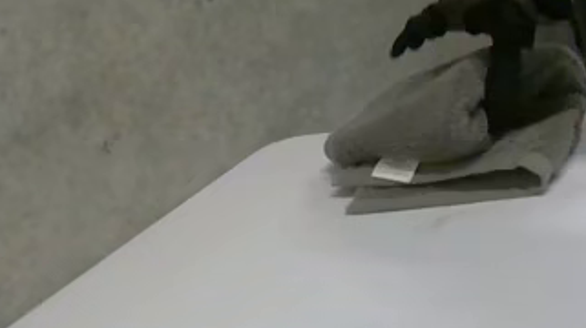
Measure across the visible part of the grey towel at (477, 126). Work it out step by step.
True span ≈ 23.7 cm
Edge pixels: (326, 144), (582, 114)
Apparent span = √((582 − 326)² + (144 − 114)²) = 258 px
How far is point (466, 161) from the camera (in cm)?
58.5
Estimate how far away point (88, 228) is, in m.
0.773
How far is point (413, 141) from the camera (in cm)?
61.0
